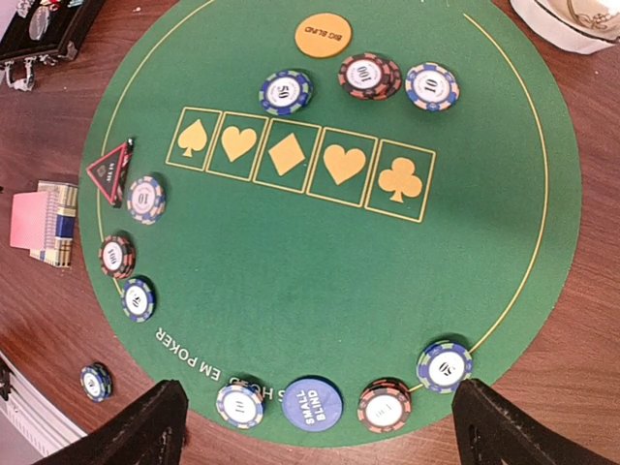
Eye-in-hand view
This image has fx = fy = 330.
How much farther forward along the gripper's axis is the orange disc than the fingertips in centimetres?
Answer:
23.8 cm
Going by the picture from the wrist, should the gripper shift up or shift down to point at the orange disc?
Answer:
up
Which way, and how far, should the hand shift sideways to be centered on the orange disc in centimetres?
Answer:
right: 0.6 cm
